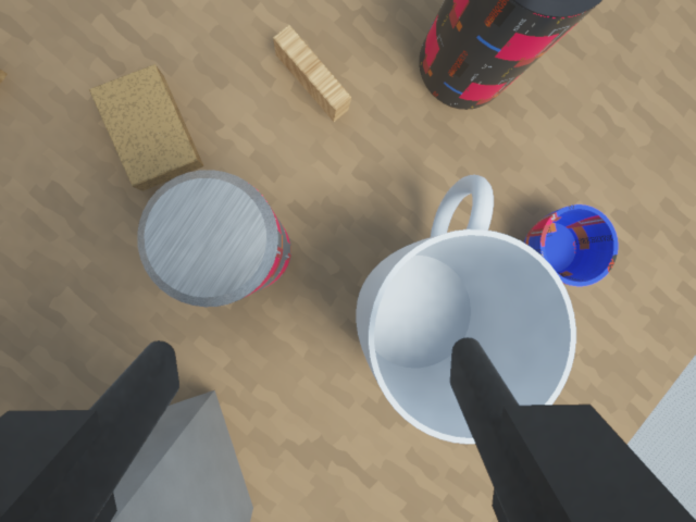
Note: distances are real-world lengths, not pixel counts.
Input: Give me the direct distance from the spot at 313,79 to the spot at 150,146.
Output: 112 mm
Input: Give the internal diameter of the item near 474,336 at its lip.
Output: 91 mm
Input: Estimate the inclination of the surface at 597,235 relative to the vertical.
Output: 9 degrees
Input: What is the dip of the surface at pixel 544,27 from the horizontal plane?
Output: 90 degrees
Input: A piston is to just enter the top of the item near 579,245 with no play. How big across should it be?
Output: 47 mm
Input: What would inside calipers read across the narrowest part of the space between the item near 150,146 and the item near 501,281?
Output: 132 mm
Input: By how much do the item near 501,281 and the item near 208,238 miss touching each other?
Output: 46 mm
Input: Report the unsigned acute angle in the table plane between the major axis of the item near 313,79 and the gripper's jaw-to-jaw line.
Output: 49 degrees
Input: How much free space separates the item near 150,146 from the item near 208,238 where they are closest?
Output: 40 mm
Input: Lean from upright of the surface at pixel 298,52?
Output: 90 degrees
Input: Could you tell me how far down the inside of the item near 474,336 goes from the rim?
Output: 105 mm
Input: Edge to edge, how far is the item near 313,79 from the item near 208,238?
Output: 79 mm
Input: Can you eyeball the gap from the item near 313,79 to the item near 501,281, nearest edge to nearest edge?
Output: 88 mm
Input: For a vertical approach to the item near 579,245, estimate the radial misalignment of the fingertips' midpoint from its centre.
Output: 177 mm
